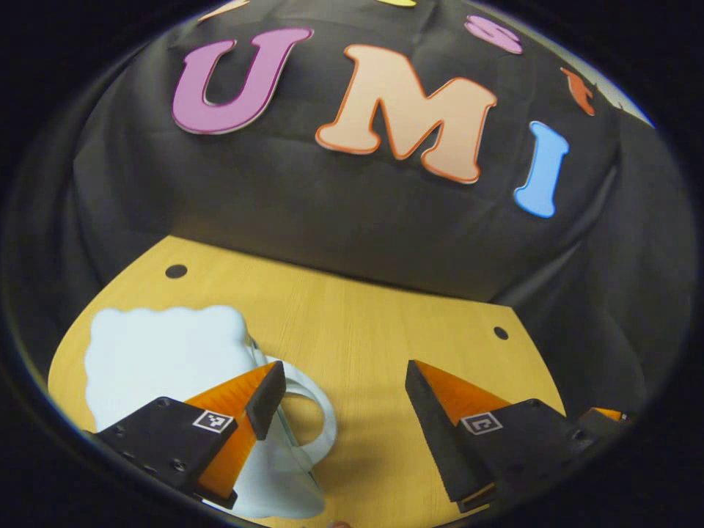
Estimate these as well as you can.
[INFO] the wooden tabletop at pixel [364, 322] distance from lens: 47 centimeters
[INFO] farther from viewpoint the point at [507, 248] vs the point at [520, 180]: the point at [507, 248]
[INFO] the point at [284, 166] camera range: 40 centimeters
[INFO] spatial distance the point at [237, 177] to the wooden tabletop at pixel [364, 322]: 43 centimeters
